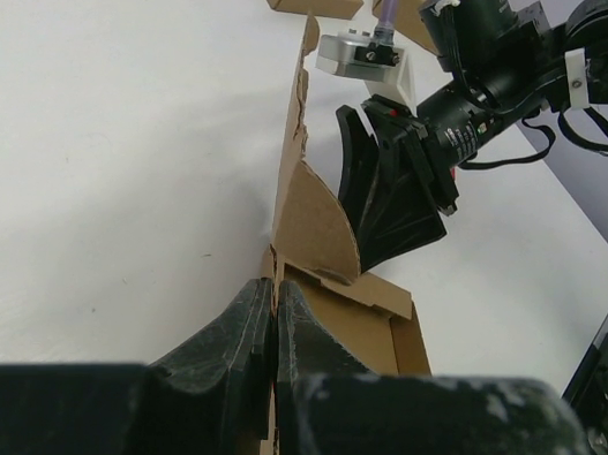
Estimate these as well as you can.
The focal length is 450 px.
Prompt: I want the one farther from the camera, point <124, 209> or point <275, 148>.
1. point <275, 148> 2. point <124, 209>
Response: 1

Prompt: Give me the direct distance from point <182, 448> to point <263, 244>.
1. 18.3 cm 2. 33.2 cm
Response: 2

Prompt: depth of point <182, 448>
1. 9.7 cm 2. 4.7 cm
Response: 2

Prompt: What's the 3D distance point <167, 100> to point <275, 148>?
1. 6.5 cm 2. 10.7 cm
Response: 2

